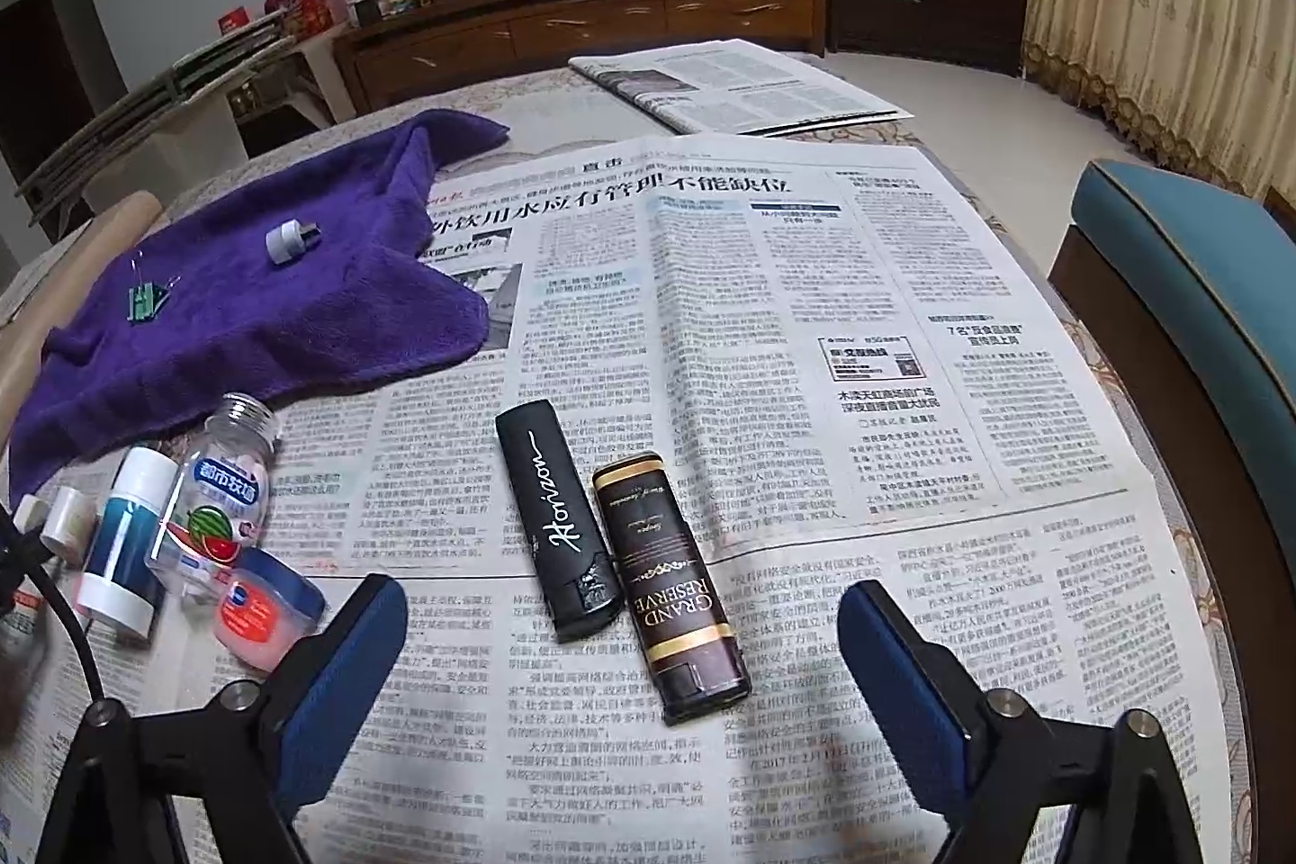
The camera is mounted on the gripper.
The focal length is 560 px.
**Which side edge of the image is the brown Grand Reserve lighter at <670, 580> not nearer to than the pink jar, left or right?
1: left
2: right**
1

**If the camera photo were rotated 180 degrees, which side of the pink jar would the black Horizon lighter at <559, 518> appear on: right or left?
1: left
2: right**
1

